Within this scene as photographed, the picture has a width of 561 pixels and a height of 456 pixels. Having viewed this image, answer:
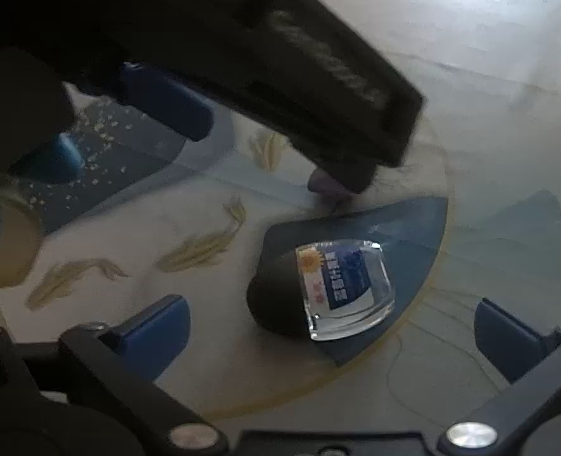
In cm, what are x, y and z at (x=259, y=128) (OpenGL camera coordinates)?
(-1.2, 5.5, -25.9)

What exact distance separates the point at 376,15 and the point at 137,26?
0.972 ft

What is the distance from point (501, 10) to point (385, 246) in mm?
262

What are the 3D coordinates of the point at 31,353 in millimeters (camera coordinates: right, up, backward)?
(-51, -26, -84)

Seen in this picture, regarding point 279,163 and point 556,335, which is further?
point 279,163

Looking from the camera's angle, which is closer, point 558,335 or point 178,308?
point 558,335

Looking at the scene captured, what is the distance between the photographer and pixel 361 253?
0.582 feet

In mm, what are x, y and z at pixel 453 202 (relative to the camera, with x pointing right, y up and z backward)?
(79, 11, -207)

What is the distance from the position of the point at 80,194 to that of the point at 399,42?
9.07 inches

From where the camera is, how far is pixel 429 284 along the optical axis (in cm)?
18.2

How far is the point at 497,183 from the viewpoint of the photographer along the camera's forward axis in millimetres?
210

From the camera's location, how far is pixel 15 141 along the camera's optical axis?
0.352 feet

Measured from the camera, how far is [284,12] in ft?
0.261

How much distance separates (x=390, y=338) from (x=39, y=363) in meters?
0.125

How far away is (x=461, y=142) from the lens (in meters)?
0.231

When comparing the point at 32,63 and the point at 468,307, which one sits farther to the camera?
the point at 468,307

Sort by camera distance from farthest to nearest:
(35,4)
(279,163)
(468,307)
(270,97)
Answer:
(279,163)
(468,307)
(270,97)
(35,4)

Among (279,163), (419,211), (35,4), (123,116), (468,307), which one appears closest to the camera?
(35,4)

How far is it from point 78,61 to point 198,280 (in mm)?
115

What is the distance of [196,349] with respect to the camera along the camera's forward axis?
177 mm

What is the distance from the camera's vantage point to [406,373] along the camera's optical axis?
0.160m

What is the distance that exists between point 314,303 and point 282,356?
25 mm

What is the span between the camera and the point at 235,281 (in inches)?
7.71
